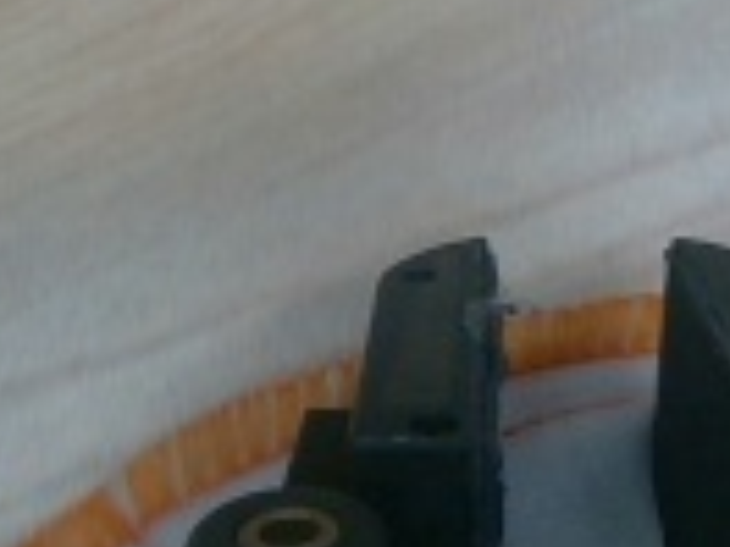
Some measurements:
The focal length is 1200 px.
- depth of the point at column 30, row 91
[A] 0.47 meters [B] 0.25 meters [C] 0.90 meters [D] 0.13 meters
- D
- camera to the point at column 157, row 433 distance pls
[A] 0.11 meters [B] 0.22 meters [C] 0.42 meters
- A
- I'd like the distance from the camera to the point at column 694, row 96.
[A] 0.39 meters [B] 0.22 meters [C] 0.68 meters [D] 0.12 meters
- D
- How far is the point at column 423, row 411 from the point at column 179, row 69?
[A] 0.06 meters [B] 0.04 meters
- A
- Range to the point at column 423, row 411?
[A] 0.24 meters [B] 0.08 meters [C] 0.14 meters [D] 0.05 meters
- B
- If I'm looking through this camera, how far away is the point at column 721, row 505?
[A] 0.65 meters [B] 0.08 meters [C] 0.32 meters [D] 0.16 meters
- B
- From the camera, how far is the point at column 179, row 69?
[A] 0.25 meters [B] 0.13 meters [C] 0.03 meters [D] 0.07 meters
- B
